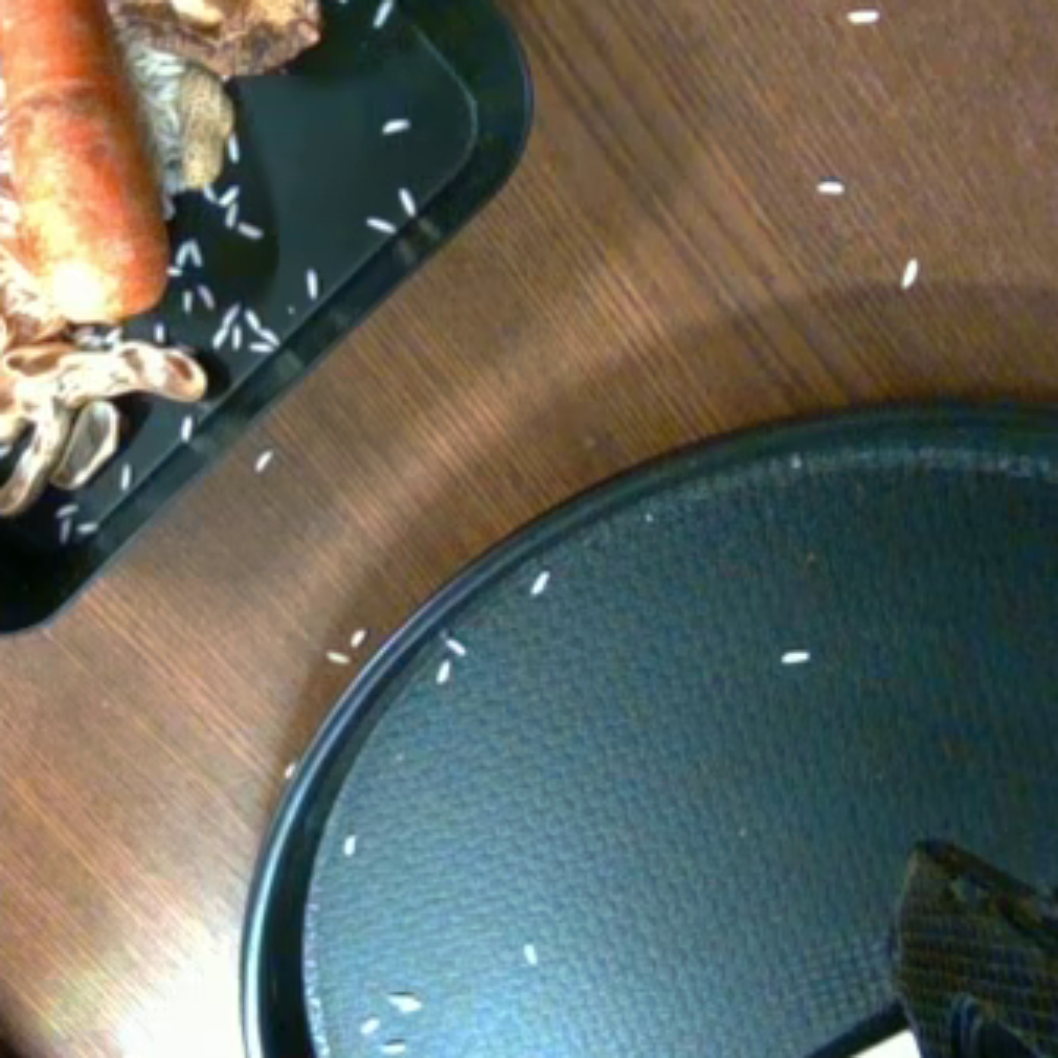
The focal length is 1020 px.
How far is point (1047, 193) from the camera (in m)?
0.25
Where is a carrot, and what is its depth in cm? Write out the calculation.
Pixel: (86, 189)
Opposite edges: (13, 154), (144, 135)
Apparent span = √((144 - 13)² + (154 - 135)²) = 132 px
True span ≈ 2.8 cm
Depth = focal length × true span / apparent span = 1020 × 2.8 / 132 = 21.6 cm
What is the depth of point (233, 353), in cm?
26.3
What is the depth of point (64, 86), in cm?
21.5
